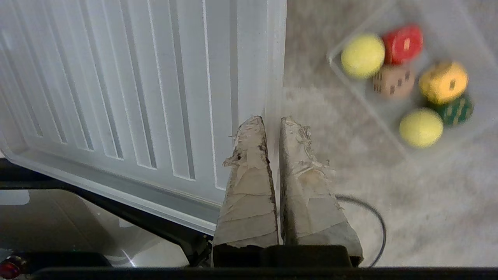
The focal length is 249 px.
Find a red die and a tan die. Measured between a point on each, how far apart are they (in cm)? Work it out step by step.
Red die: pixel (403, 43), depth ~ 37.1 cm
Tan die: pixel (393, 80), depth ~ 39.2 cm
Gap in the image plane ~ 5.2 cm
Depth gap = 39.2 - 37.1 = 2.1 cm
Distance = sqrt(gap in the image plane**2 + depth gap**2) = sqrt(5.2**2 + 2.1**2) = 5.6 cm
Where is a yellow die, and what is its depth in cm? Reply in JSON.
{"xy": [443, 82], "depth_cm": 39.0}
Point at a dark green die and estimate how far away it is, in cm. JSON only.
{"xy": [456, 109], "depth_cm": 40.4}
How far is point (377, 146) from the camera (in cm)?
49.1
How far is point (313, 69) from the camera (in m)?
0.438
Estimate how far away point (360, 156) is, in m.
0.500
